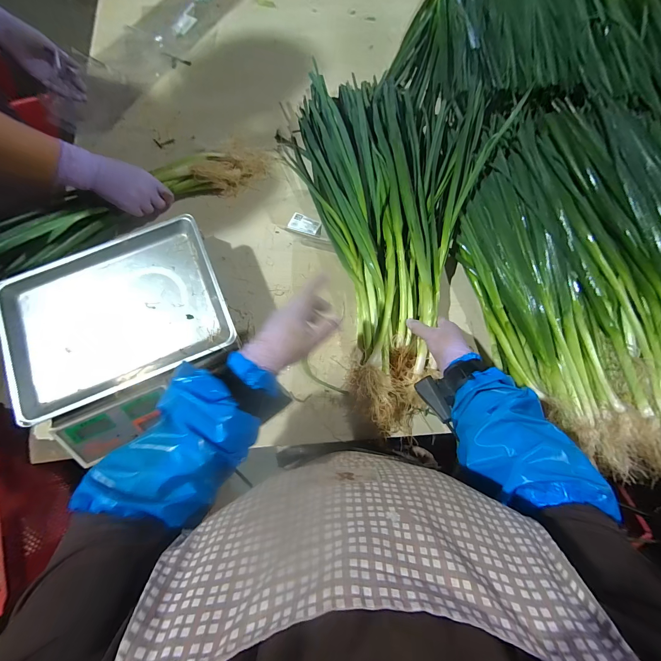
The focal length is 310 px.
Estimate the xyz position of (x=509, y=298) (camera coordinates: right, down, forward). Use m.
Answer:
(0.317, -0.057, 0.552)

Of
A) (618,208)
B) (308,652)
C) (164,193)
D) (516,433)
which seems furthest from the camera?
(164,193)

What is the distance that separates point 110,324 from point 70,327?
0.201 feet

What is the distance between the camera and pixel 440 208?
60.7cm

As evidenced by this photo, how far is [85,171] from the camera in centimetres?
52.3

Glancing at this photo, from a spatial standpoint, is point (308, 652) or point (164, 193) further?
point (164, 193)

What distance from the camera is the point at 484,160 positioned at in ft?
1.900

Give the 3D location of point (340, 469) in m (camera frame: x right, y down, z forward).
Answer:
(0.009, 0.134, 0.301)

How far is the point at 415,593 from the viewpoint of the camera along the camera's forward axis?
173 millimetres

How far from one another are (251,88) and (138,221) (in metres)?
0.430

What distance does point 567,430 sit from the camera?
50.2cm

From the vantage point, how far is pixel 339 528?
21.2cm

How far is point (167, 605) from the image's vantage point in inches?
7.68

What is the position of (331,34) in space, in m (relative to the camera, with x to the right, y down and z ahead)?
(0.004, -0.736, 0.774)

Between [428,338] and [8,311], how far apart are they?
68.6 centimetres

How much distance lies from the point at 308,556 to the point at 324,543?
12 mm

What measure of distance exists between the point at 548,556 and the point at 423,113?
79.2cm

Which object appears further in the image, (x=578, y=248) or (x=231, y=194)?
(x=231, y=194)

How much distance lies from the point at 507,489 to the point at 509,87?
73.7 cm

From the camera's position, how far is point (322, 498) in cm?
24.8

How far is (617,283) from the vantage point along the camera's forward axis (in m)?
0.518

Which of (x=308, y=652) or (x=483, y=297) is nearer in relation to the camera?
(x=308, y=652)

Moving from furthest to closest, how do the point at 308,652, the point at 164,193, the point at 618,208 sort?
1. the point at 164,193
2. the point at 618,208
3. the point at 308,652
